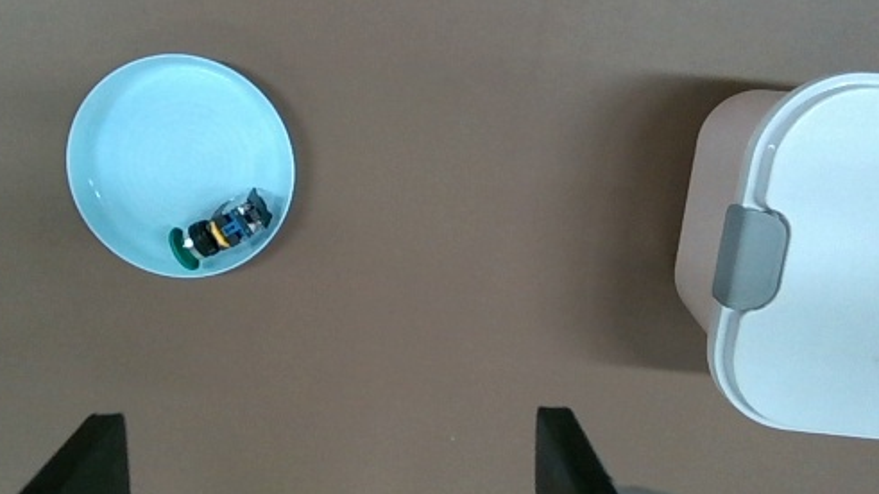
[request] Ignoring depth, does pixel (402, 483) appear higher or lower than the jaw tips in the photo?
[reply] Pixel (402, 483) is lower in the photo.
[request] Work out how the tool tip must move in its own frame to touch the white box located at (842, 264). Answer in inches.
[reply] The gripper should go 11.6 inches right, 0.9 inches down and 10.3 inches forward.
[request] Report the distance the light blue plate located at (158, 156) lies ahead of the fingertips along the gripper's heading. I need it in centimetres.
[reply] It's 41.2 centimetres.
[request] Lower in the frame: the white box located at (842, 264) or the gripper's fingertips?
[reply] The gripper's fingertips are lower in the frame.
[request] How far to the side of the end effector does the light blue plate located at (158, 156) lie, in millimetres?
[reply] That's 173 millimetres left.
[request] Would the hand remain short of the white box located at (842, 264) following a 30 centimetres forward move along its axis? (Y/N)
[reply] N
